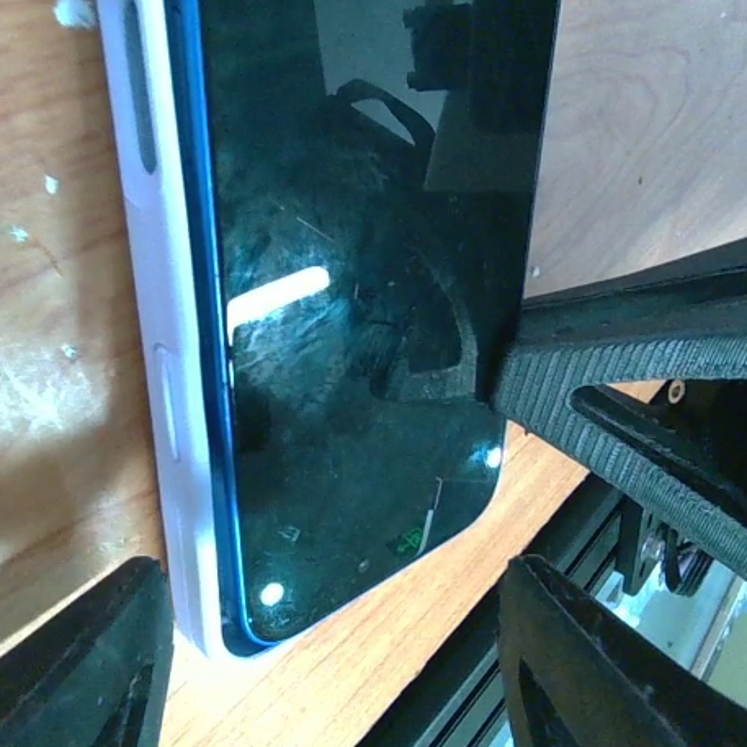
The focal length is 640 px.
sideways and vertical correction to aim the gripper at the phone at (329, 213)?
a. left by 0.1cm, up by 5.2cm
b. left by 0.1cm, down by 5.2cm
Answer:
a
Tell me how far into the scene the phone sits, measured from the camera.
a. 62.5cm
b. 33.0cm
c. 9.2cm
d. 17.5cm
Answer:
c
